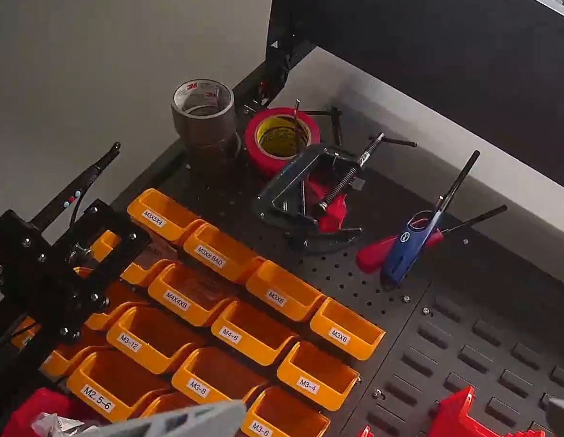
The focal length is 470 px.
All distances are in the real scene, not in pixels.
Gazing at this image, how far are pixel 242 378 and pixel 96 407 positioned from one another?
0.598 feet

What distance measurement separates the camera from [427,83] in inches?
33.30

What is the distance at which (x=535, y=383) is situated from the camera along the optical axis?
2.050 feet

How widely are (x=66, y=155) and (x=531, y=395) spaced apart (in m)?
0.970

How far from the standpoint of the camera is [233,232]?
2.530 ft

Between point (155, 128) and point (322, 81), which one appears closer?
point (155, 128)

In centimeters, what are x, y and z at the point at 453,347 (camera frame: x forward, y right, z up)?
(66.0, 25.5, -19.3)

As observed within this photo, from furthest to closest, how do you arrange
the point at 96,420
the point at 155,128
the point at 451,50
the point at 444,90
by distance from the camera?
the point at 155,128, the point at 444,90, the point at 451,50, the point at 96,420

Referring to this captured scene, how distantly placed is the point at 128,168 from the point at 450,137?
2.224 ft

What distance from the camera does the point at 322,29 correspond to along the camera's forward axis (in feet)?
3.022

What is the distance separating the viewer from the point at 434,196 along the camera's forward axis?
93.8 centimetres

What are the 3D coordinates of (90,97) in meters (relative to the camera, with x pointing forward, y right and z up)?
(1.078, -0.416, 0.262)

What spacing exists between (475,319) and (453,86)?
16.53 inches

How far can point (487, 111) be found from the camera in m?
0.798

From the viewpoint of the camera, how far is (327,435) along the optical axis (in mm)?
607

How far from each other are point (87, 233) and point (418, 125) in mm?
724

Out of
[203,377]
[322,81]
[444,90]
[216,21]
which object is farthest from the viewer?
[216,21]

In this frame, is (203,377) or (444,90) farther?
(444,90)

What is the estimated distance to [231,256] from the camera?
0.662 m

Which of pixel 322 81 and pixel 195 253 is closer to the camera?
pixel 195 253

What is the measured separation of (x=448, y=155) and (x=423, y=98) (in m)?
0.174

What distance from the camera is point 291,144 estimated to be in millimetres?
788

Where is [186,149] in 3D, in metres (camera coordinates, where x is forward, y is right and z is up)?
(0.765, -0.149, 0.106)
